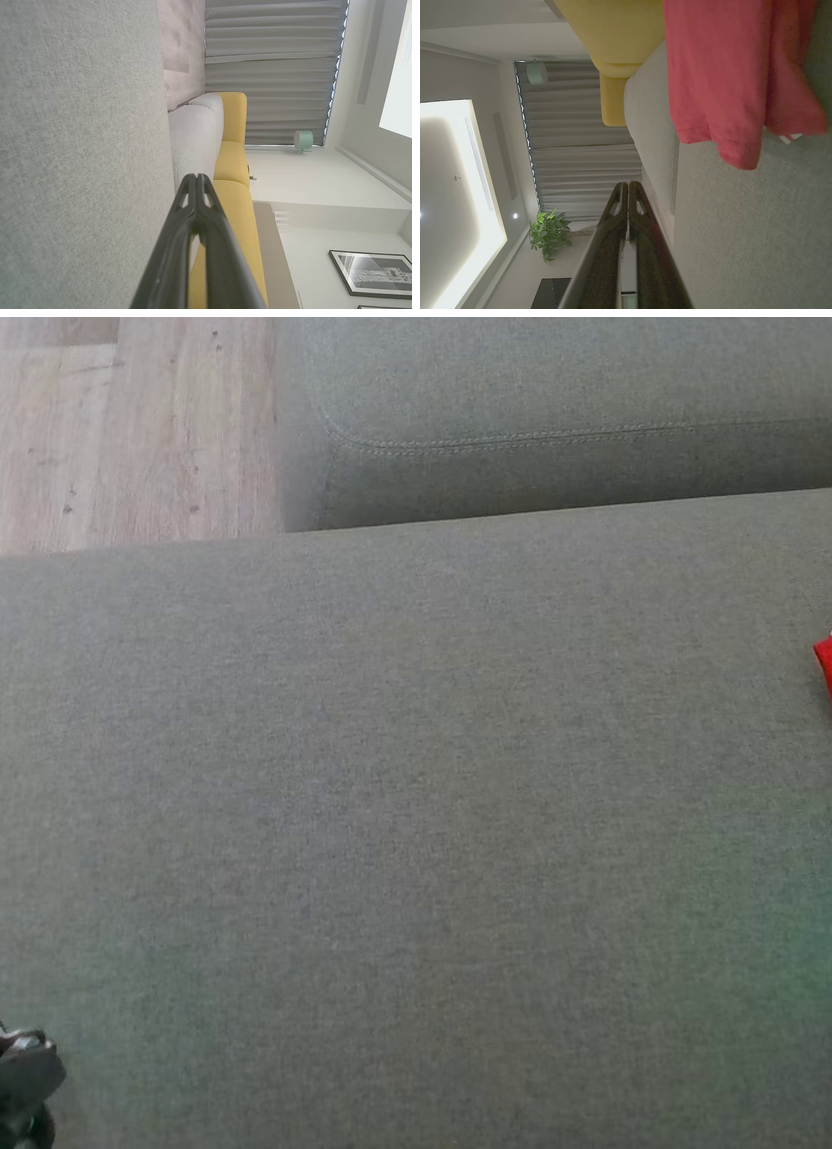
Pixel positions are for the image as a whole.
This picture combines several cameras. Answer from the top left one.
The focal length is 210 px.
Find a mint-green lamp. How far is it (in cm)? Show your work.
Location: (303, 140)
Edges: (303, 130), (303, 151)
Size in pixels = 151 - 130 = 21 px
True size: about 32.4 cm
Distance from the camera = focal length * true size / size in pixels = 210 * 32.4 / 21 = 324.0 cm
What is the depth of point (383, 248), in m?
1.74
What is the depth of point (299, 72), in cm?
319.9
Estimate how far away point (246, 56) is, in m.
3.21
